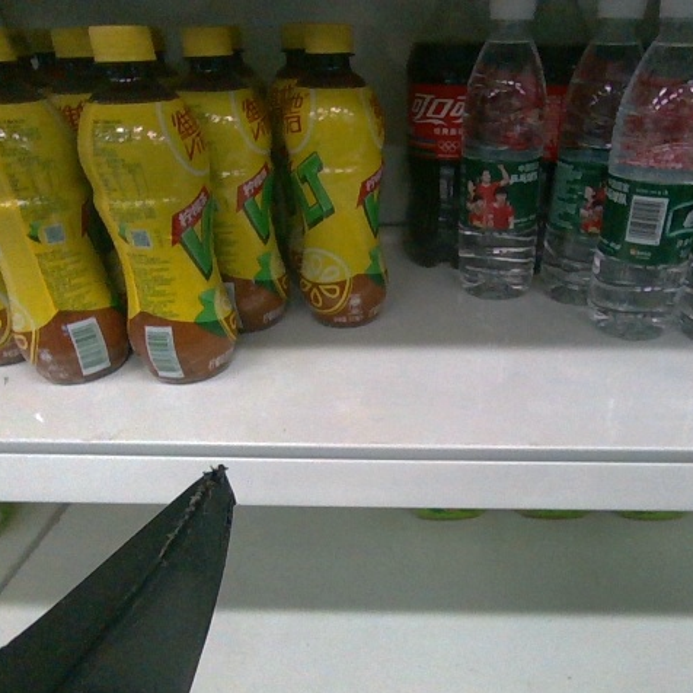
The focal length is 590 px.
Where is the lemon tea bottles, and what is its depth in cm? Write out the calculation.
Pixel: (157, 220)
Edge pixels: (100, 216), (209, 187)
Size in pixels = sqrt((209 - 100)^2 + (216 - 187)^2) = 113 px
Physical size ≈ 6.2 cm
Depth = focal length * physical size / size in pixels = 590 * 6.2 / 113 = 32.4 cm
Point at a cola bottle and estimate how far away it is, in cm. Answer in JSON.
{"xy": [437, 144], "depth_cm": 49.0}
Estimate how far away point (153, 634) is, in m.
0.073
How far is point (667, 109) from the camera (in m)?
0.362
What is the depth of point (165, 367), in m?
0.373
